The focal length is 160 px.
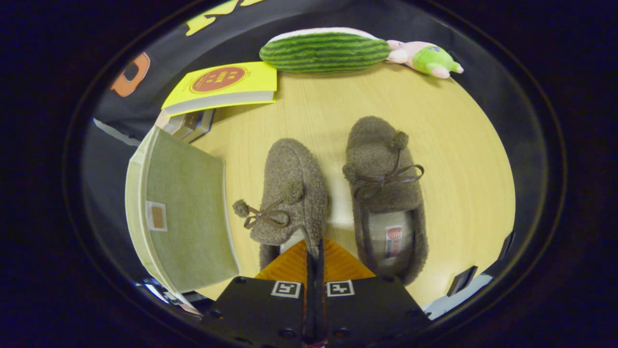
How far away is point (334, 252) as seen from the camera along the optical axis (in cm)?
10.8

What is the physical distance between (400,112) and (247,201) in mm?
332

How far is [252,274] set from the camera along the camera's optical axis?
0.685 feet

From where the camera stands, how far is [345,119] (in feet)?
0.81

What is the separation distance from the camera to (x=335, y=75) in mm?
281

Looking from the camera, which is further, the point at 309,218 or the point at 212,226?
the point at 212,226

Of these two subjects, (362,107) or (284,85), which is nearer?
(362,107)

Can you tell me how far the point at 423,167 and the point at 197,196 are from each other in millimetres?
358

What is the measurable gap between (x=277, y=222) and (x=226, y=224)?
6.64 inches

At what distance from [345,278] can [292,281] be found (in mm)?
32

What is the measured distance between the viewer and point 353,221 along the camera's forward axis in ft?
0.68

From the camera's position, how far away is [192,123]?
28.4 cm

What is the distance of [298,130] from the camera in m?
0.26

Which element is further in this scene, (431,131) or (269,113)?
(269,113)

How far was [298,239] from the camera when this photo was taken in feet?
0.42

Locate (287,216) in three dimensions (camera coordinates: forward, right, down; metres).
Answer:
(0.128, -0.023, 0.040)

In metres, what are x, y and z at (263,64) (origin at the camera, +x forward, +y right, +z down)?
(0.286, -0.131, -0.337)

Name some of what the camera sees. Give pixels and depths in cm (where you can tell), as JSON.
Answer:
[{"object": "striped green plush cucumber", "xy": [324, 50]}, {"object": "yellow book", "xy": [224, 88], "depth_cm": 23.0}, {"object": "storage box", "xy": [188, 217], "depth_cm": 15.7}]
